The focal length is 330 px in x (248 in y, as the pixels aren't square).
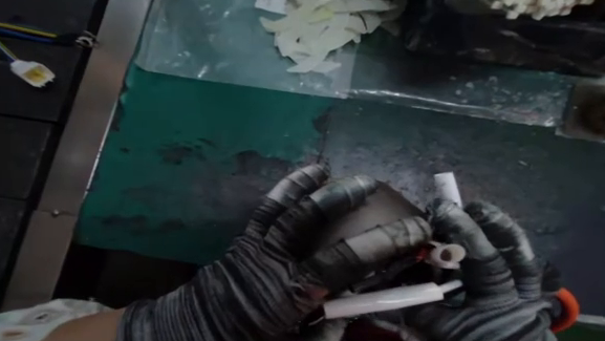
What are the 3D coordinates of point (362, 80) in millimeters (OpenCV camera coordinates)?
(56, -106, 329)

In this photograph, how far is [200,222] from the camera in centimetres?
29.2

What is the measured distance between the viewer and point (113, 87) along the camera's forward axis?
0.327 meters

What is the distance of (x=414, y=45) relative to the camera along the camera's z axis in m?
0.334

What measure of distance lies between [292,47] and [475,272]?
29.4 cm

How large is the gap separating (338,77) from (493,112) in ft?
0.489

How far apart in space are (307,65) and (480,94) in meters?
0.163

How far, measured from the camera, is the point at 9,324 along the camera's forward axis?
0.176 m

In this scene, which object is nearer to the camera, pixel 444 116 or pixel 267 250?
pixel 267 250

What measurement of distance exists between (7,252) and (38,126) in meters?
0.161

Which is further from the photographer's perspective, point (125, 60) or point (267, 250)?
point (125, 60)

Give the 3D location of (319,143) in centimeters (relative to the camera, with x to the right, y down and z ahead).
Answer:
(1.7, -3.0, 31.5)

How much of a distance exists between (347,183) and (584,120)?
11.11 inches

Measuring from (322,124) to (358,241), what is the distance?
0.200 meters

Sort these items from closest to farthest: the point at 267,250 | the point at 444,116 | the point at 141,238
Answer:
the point at 267,250
the point at 141,238
the point at 444,116

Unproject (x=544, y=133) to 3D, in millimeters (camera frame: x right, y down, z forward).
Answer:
(223, -42, 319)

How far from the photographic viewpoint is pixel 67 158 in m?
0.314

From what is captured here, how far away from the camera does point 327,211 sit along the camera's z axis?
168 mm

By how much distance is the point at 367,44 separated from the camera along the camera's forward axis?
13.39 inches

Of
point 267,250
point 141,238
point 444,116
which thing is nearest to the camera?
point 267,250

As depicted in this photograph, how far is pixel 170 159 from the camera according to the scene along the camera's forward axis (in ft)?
1.010

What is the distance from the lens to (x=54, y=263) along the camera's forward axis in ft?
0.941
